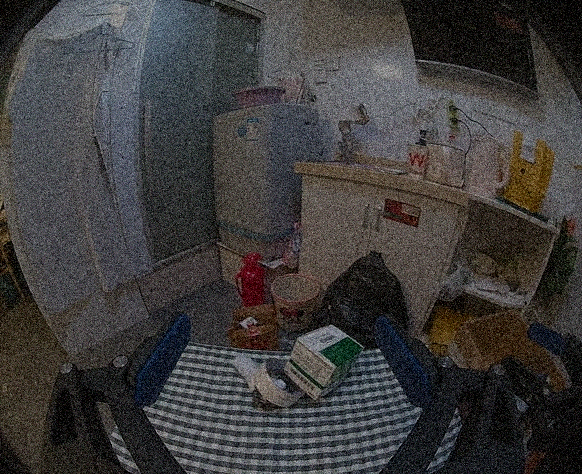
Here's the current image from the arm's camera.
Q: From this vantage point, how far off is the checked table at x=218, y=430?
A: By my estimate, the checked table at x=218, y=430 is 24.5 cm from the camera.
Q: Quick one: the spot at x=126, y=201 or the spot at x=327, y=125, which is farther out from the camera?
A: Of the spot at x=327, y=125 and the spot at x=126, y=201, the one with the larger depth is the spot at x=327, y=125.
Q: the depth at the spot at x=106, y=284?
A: From the viewpoint of this photo, the spot at x=106, y=284 is 82.9 cm away.
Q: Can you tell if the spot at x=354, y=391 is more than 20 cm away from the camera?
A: yes
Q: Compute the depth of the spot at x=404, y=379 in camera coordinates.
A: The estimated depth of the spot at x=404, y=379 from the camera is 7.2 cm.
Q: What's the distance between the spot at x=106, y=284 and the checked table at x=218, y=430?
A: The segment joining the spot at x=106, y=284 and the checked table at x=218, y=430 has a length of 95.9 cm.
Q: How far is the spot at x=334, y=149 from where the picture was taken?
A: Measured from the camera, the spot at x=334, y=149 is 123.0 cm away.
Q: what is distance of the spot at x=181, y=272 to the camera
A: From where the picture was taken, the spot at x=181, y=272 is about 127.7 cm away.
